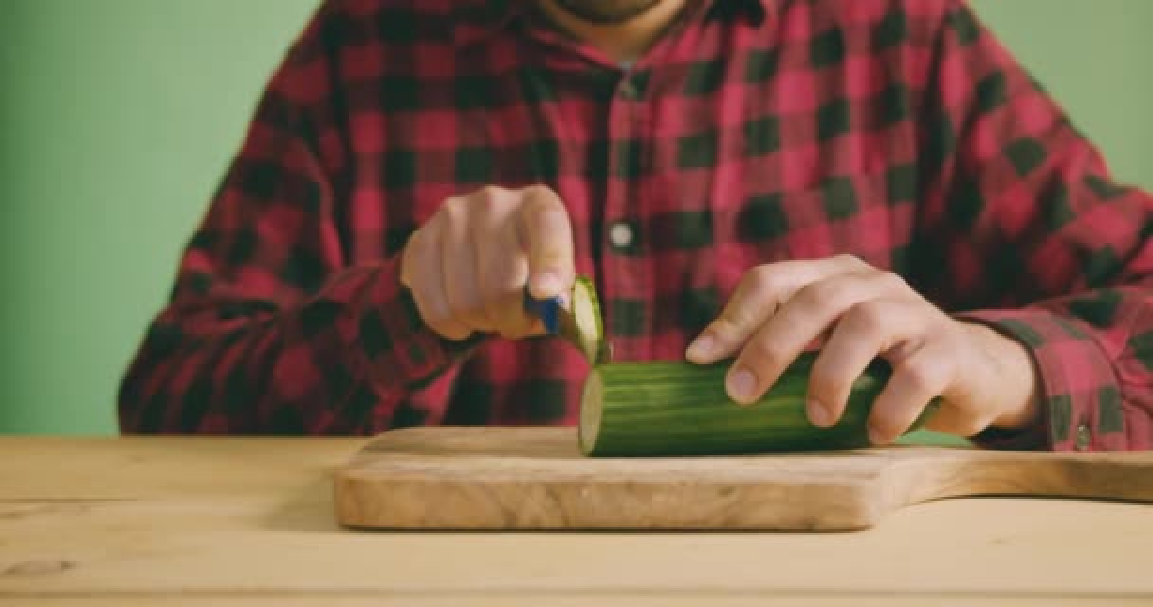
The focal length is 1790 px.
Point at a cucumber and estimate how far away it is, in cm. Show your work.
Location: (712, 414)
Edges: (583, 410), (935, 406)
Apparent size = sqrt((935 - 583)^2 + (410 - 406)^2) = 352 px
True size: about 18.0 cm
Depth = focal length * true size / apparent size = 1790 * 18.0 / 352 = 91.5 cm
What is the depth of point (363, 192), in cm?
134.7
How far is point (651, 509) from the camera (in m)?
0.82
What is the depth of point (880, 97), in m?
1.34
